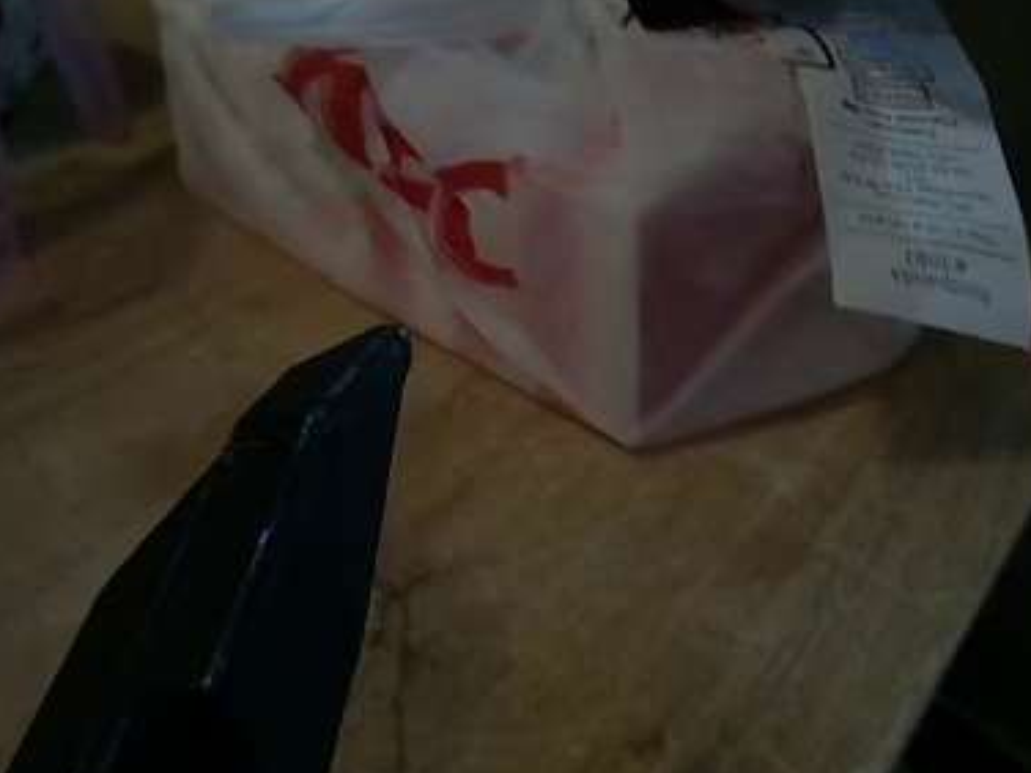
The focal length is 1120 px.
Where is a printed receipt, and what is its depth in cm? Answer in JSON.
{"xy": [922, 220], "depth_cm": 25.3}
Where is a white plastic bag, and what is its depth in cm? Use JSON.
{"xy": [558, 187], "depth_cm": 26.7}
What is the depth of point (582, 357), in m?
0.292
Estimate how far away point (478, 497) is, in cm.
28.4
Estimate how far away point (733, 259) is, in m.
0.277
